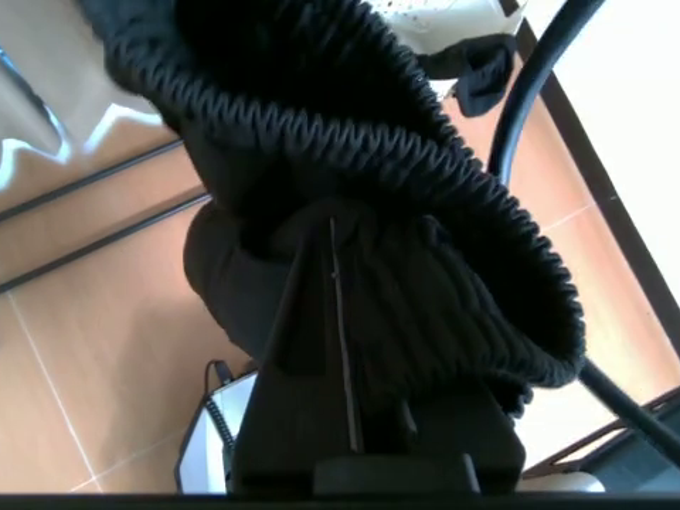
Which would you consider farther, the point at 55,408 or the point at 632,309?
the point at 632,309

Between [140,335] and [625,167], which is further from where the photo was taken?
[625,167]

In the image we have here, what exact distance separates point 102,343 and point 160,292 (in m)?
0.179

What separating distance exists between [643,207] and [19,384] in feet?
5.757

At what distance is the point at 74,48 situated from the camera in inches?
35.04

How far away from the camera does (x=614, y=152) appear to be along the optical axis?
1.439m

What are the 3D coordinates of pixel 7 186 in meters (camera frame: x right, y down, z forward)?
(-0.821, -0.170, 1.092)

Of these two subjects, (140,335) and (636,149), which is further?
(636,149)

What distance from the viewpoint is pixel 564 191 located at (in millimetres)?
1523

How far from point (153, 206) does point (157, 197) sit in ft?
0.082

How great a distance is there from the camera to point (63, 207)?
3.655 ft

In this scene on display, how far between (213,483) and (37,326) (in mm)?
572

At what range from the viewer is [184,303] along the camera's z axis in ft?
3.771

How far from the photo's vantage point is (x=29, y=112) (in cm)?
92.8

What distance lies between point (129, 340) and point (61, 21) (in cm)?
69.7

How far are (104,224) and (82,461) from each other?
56.1cm

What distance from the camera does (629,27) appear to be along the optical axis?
1.240 m

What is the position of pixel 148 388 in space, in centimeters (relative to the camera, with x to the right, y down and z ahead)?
(-46.4, 32.3, 108.8)

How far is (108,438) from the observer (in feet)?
3.421

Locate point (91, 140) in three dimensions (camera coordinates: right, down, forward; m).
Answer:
(-0.645, -0.297, 1.162)

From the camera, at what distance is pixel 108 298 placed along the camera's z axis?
3.616ft
